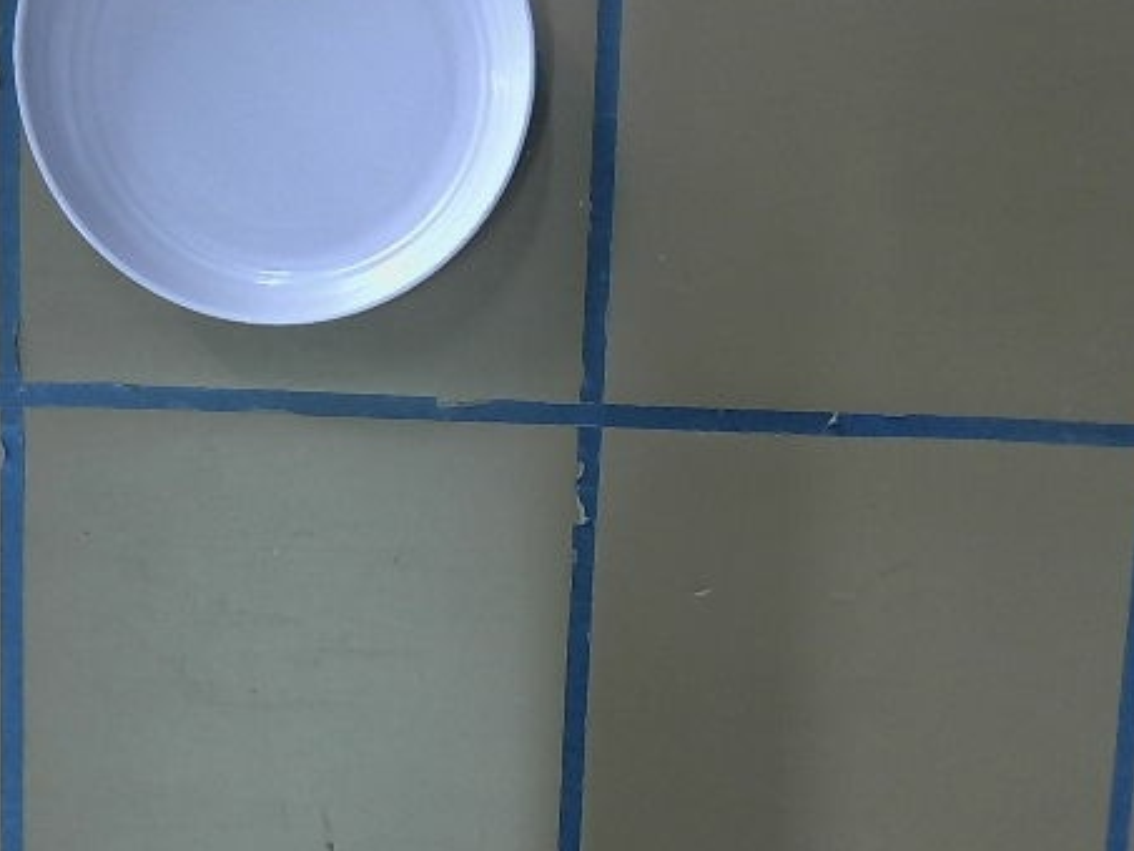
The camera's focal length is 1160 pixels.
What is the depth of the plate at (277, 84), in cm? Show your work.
Real size ~ 19.8 cm
Edge pixels: (21, 106), (530, 106)
Size in the image = 530 - 21 = 509 px
Depth = focal length * real size / size in the image = 1160 * 19.8 / 509 = 45.1 cm
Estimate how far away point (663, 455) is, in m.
0.492
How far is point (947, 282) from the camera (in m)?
0.484
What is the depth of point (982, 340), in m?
0.487
